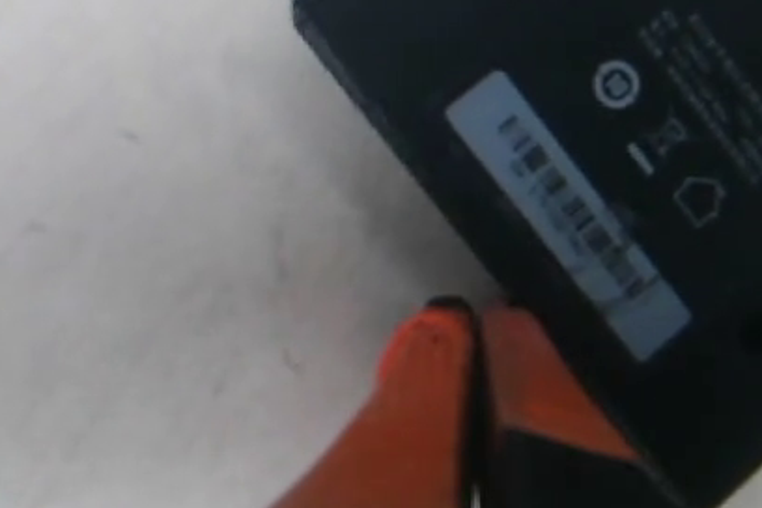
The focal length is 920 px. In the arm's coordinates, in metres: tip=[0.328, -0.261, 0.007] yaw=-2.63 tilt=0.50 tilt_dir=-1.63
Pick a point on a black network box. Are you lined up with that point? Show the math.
Black network box: pixel (626, 86)
Where the gripper would land: (469, 353)
Error right in the picture ~ 0.013 m
Error up in the picture ~ 0.035 m
Picture right, in the arm's axes = (cos(yaw), sin(yaw)) = (cos(-2.63), sin(-2.63)) = (-0.872, -0.490)
Picture up, in the arm's axes = (-sin(yaw), cos(yaw)) = (0.490, -0.872)
Move = error right * picture right + error up * picture up = 0.013 * (-0.872, -0.490) + 0.035 * (0.490, -0.872) = (0.006, -0.037) m
New position = tip + move = (0.328, -0.261) + (0.006, -0.037) = (0.334, -0.298) m
Distance to move = sqrt(0.006**2 + (-0.037)**2) = 0.037 m
Lined up (within 0.02 m)? 0.037 >= 0.02, so no
